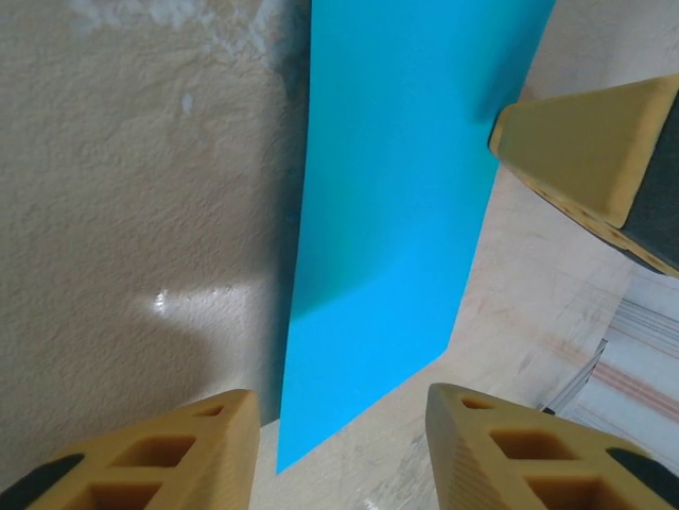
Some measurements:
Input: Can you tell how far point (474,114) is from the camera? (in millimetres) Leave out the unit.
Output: 124
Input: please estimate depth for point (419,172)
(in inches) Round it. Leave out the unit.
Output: 5
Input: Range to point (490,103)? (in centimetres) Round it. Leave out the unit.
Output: 13
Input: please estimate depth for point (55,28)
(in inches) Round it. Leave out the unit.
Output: 2
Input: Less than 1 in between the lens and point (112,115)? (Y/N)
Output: N.
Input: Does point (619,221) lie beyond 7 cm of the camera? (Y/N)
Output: Y.
